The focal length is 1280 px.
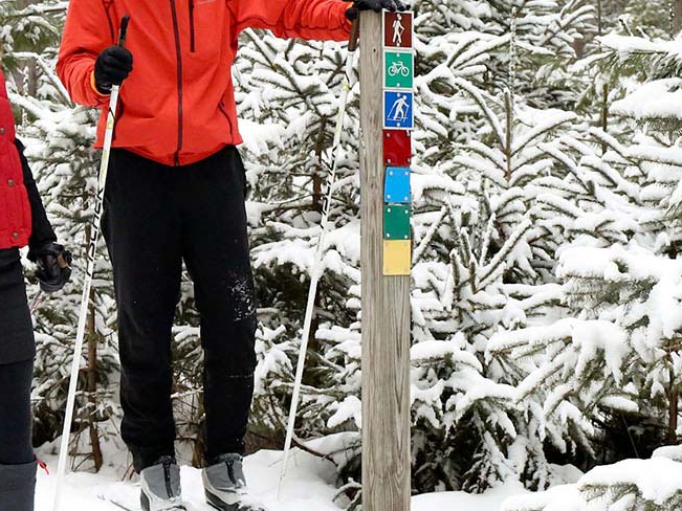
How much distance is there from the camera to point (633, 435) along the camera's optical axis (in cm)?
562

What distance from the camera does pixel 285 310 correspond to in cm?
591

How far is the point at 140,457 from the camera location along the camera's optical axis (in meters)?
4.89

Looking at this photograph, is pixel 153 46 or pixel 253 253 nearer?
pixel 153 46

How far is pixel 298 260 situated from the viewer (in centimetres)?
548

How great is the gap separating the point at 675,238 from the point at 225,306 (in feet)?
5.48

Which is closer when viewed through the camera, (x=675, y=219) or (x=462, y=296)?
(x=675, y=219)

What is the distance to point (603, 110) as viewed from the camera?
613cm

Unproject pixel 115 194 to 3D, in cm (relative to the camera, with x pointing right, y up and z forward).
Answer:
(-81, 22, 467)

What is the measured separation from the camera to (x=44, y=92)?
6.39 m

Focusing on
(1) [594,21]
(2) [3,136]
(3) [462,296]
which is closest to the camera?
(2) [3,136]

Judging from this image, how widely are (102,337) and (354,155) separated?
1442 millimetres

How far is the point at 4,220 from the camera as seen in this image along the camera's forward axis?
3637 mm

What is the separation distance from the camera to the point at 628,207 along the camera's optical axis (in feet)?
14.2

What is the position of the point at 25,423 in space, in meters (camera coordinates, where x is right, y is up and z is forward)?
(-0.91, -0.49, 3.75)

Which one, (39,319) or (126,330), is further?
(39,319)

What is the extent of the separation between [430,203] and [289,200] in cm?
69

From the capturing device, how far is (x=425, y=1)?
8434mm

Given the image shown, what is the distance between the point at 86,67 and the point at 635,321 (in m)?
2.10

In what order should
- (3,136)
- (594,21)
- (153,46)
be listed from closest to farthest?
(3,136) < (153,46) < (594,21)

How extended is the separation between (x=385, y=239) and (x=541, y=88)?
4319 millimetres

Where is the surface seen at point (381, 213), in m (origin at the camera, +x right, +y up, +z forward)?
(0.15, 0.16, 4.69)

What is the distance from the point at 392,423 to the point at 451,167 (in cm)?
171
